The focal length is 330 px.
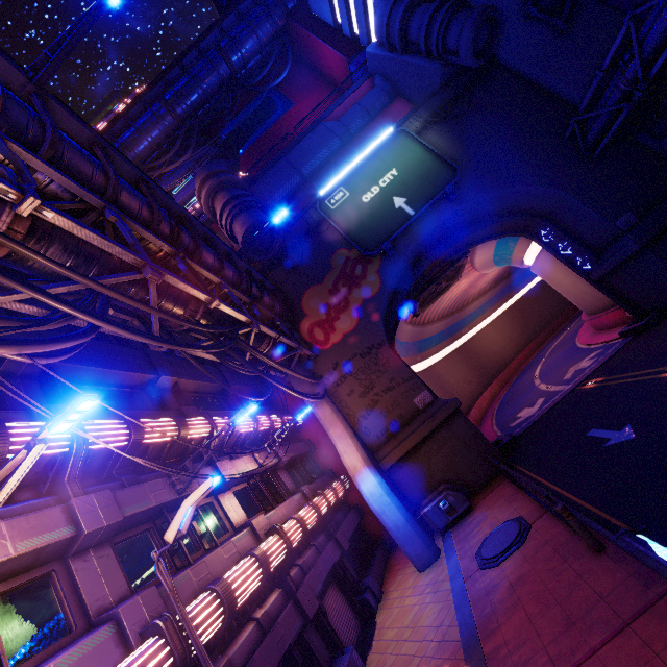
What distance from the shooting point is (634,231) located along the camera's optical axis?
56.9ft

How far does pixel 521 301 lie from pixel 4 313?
62.4m

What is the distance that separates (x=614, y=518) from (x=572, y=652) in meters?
3.70

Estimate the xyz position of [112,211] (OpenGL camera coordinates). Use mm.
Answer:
(-5432, 3003, -8180)

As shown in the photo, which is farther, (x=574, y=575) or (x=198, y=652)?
(x=574, y=575)

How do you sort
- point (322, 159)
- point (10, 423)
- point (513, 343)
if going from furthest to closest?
point (513, 343) > point (322, 159) > point (10, 423)

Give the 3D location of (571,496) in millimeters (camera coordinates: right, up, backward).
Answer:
(7325, -5017, -10258)

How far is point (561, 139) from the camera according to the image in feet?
64.2

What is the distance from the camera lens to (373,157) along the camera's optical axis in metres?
21.6

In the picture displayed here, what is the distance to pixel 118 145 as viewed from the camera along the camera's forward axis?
116 feet

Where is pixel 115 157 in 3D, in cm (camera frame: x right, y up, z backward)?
(-620, 499, -948)

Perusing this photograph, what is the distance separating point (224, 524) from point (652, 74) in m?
24.3

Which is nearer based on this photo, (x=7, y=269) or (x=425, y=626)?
(x=7, y=269)

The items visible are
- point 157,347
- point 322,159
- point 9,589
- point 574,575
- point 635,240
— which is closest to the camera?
point 9,589

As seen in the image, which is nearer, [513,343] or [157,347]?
[157,347]

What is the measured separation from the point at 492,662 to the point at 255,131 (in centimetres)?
4655

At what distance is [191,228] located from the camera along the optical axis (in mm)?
11930

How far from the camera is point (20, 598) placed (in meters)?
5.69

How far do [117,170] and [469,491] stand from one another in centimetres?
1921

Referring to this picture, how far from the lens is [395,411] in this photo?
60.5 feet

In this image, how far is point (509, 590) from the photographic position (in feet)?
27.5

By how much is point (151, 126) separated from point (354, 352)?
114 feet

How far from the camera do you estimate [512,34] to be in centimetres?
2033
